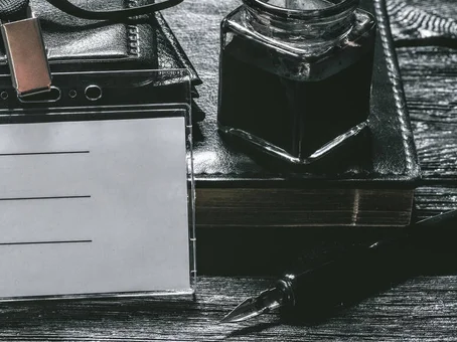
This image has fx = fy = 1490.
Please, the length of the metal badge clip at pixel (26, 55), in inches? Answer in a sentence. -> End to end, the metal badge clip at pixel (26, 55) spans about 1.0 in.
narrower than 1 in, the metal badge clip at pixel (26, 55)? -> yes
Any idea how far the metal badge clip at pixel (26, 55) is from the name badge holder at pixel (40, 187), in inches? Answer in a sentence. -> distance from the metal badge clip at pixel (26, 55) to the name badge holder at pixel (40, 187) is roughly 1.8 in
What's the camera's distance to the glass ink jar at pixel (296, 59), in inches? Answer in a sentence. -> Seen from the camera, the glass ink jar at pixel (296, 59) lies at a depth of 20.2 in.
